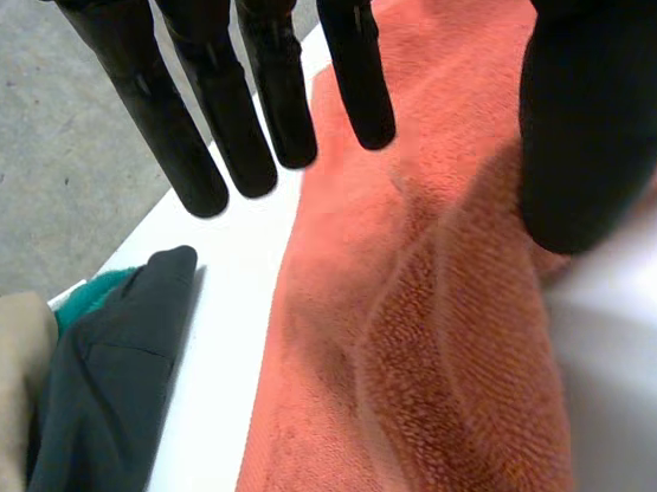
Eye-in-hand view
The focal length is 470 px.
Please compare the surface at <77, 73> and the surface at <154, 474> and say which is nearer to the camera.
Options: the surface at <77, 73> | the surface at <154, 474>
the surface at <154, 474>

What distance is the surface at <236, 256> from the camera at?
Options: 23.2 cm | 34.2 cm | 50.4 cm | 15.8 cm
34.2 cm

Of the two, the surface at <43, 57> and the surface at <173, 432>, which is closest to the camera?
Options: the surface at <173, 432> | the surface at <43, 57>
the surface at <173, 432>

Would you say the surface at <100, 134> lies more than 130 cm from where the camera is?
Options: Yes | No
No

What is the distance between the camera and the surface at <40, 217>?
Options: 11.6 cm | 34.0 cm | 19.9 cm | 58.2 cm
58.2 cm

